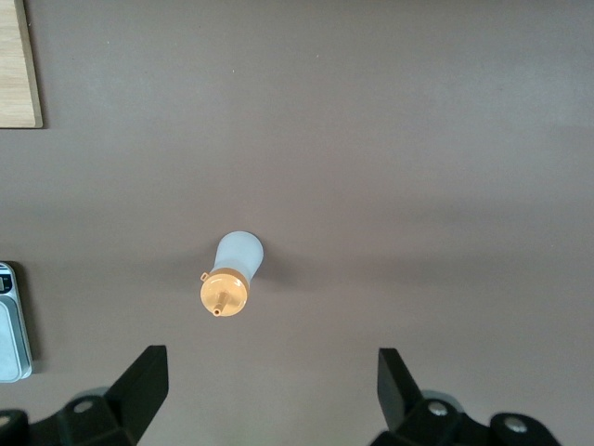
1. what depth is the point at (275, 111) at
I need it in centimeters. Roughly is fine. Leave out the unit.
51
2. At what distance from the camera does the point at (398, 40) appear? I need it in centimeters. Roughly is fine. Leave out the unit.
49
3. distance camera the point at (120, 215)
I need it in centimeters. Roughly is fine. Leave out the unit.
55
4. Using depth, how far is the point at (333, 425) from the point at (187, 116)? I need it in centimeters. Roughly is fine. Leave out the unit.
57
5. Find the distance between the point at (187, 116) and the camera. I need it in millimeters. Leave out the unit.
512
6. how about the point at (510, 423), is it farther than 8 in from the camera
no
